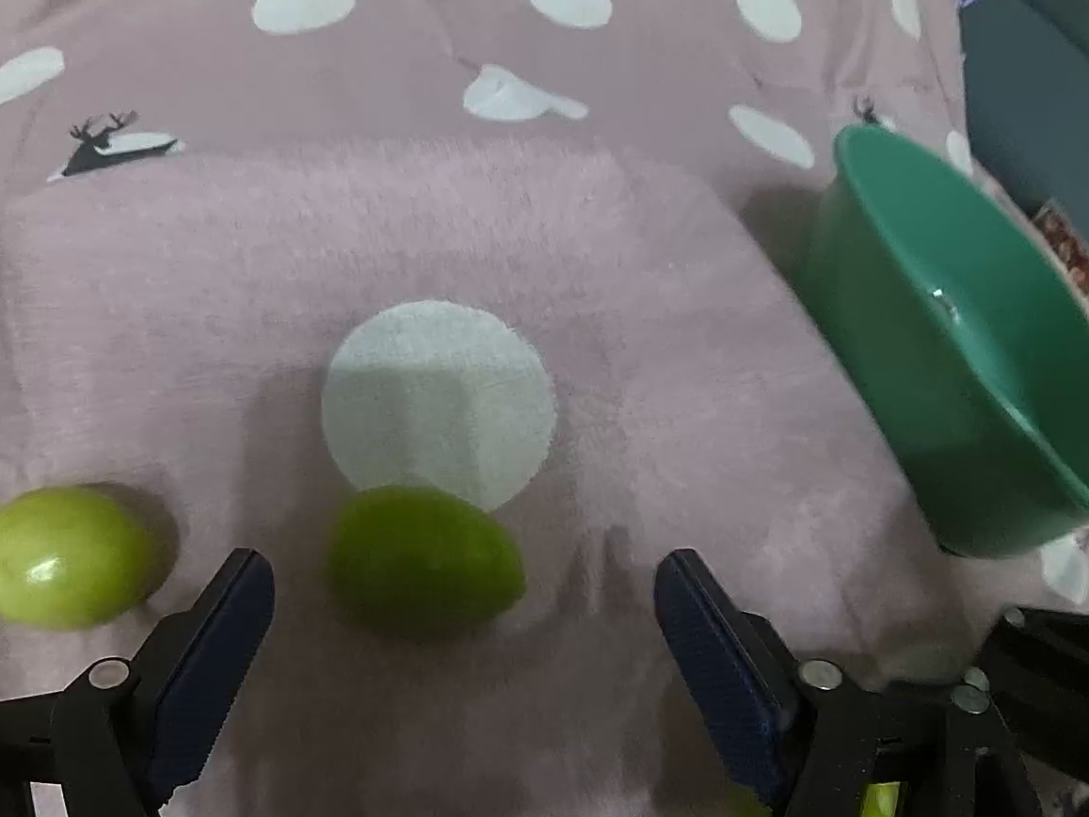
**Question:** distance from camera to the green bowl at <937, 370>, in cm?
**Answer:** About 13 centimeters from the camera.

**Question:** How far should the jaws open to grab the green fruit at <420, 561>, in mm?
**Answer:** roughly 42 millimeters

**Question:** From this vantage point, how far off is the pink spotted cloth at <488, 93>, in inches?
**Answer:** Its depth is about 10 inches.

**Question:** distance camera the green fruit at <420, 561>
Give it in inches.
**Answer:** 5 inches, roughly.

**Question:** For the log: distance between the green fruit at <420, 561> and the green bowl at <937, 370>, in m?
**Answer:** Looks like 0.15 meters.

